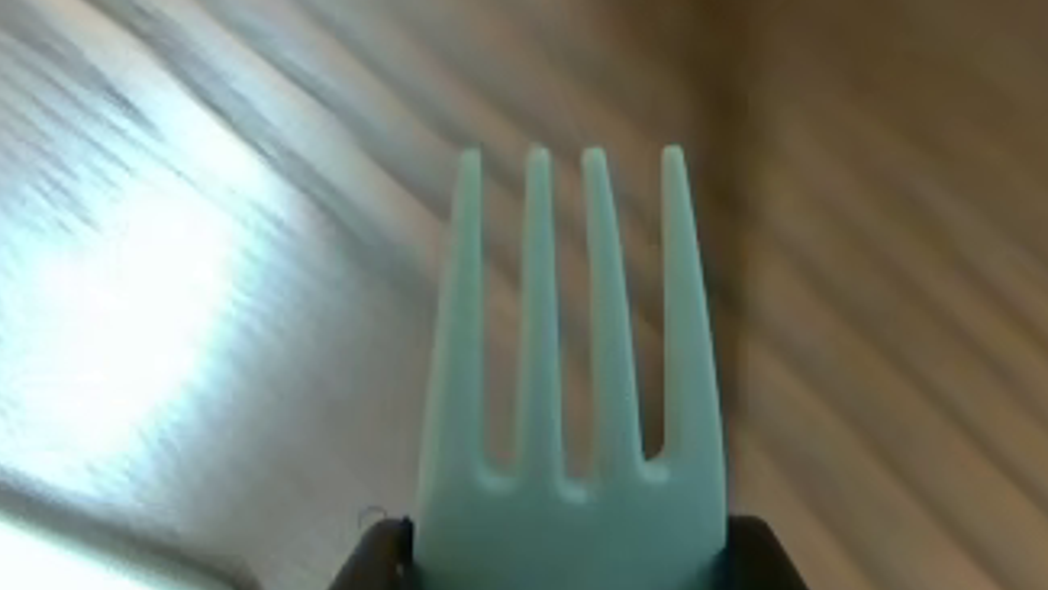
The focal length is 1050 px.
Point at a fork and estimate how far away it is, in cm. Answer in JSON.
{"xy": [565, 562], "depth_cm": 8.7}
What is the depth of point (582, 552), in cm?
8.7
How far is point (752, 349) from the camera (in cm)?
18.6
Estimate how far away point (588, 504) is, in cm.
8.9
